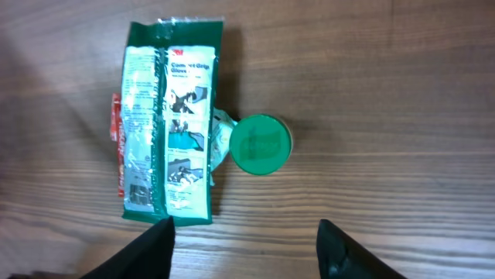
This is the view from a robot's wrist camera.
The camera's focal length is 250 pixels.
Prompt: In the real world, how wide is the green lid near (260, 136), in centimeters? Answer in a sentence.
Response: The physical width of the green lid near (260, 136) comes out to 6.7cm.

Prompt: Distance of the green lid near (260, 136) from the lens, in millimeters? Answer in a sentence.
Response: The depth of the green lid near (260, 136) is 268mm.

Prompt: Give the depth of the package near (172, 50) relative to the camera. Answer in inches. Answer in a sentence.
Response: The package near (172, 50) is at a depth of 12.7in.

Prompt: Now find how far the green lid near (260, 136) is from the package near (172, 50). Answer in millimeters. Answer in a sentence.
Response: Going straight from the package near (172, 50) to the green lid near (260, 136) covers 165mm.

